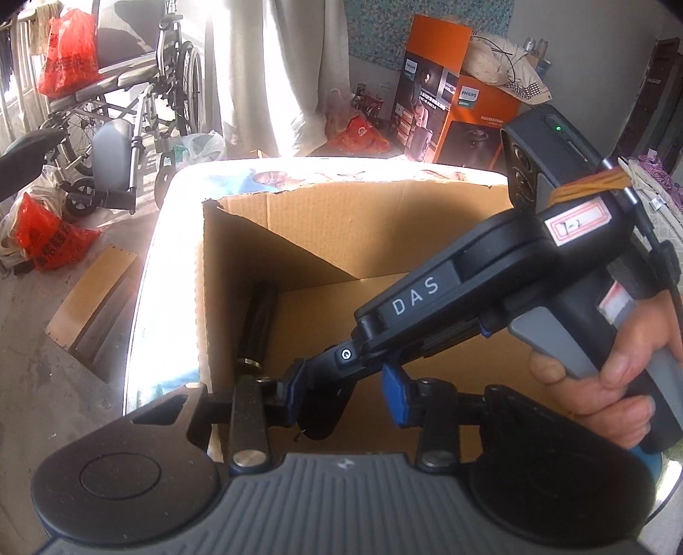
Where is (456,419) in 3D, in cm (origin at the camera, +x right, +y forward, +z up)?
(2.9, 7.5, -3.3)

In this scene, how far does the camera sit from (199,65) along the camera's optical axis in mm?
1034

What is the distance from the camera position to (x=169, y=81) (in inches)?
33.75

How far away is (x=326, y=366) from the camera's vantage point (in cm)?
15.2

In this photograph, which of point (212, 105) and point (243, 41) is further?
point (212, 105)

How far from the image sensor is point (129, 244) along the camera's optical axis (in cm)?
93.5

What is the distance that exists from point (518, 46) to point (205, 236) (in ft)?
5.685

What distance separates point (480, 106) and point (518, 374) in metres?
1.341

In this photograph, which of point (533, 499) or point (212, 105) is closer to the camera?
point (533, 499)

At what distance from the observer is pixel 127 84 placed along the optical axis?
0.720 meters

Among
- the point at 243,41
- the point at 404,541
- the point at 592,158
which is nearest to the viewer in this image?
the point at 404,541

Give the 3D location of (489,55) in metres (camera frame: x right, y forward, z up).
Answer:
(0.614, 0.964, 0.994)

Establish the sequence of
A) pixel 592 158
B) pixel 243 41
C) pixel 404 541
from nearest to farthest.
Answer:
pixel 404 541 → pixel 592 158 → pixel 243 41

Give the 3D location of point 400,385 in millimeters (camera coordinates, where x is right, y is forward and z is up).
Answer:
(19, 105, -33)

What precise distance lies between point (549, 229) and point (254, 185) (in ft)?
1.238

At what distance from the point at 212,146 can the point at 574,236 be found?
4.133 ft

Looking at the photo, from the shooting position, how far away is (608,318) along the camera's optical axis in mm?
105

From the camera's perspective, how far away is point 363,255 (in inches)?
11.63

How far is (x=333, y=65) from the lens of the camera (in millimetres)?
1073

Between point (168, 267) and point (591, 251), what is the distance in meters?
0.346

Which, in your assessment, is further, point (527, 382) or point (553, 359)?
point (527, 382)

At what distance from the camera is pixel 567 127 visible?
120mm

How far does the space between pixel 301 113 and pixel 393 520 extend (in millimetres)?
1291
